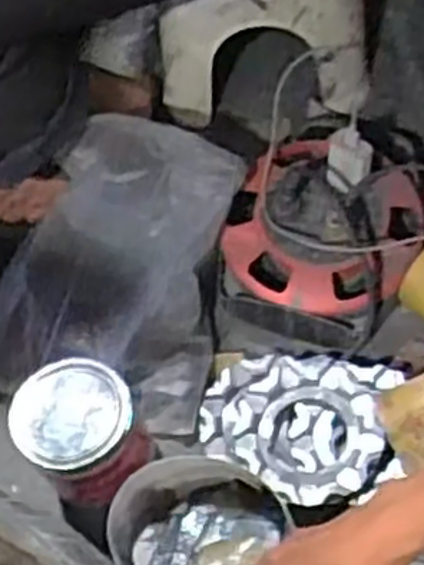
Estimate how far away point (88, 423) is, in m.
0.81
